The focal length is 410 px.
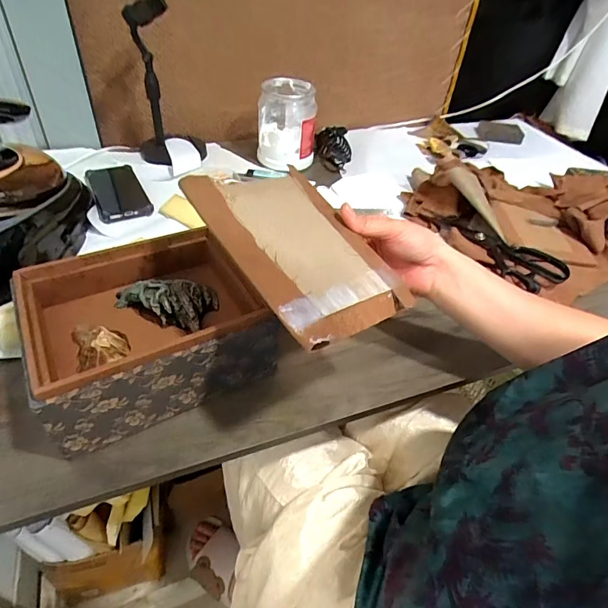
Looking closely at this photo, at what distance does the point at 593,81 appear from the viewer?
110.7 centimetres

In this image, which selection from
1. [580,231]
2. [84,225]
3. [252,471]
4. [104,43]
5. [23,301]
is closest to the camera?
[23,301]

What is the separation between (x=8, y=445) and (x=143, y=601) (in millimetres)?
558

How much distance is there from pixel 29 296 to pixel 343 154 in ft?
2.220

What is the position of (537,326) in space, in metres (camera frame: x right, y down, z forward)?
(0.242, 0.023, 0.421)

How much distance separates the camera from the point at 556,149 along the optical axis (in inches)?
38.59

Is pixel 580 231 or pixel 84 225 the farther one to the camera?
pixel 580 231

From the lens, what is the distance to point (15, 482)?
351mm

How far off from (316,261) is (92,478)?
0.277 m

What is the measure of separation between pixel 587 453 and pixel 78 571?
0.873m

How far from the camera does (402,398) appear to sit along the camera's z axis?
1.482 ft

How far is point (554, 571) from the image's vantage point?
7.72 inches

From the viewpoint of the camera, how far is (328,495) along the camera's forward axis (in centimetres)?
44.7

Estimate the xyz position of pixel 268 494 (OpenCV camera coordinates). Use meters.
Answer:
(-0.042, 0.225, 0.481)

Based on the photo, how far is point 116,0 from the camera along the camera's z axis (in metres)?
0.691

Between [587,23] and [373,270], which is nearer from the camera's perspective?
[373,270]

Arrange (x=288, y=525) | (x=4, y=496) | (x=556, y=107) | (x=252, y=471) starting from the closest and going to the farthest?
1. (x=4, y=496)
2. (x=288, y=525)
3. (x=252, y=471)
4. (x=556, y=107)

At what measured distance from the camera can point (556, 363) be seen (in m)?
0.339

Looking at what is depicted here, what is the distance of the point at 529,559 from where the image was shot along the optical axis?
0.211m

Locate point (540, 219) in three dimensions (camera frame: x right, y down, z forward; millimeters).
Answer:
(421, -151, 724)

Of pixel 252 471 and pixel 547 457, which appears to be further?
pixel 252 471

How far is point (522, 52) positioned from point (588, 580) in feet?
3.993

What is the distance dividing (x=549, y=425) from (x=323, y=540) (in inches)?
10.73
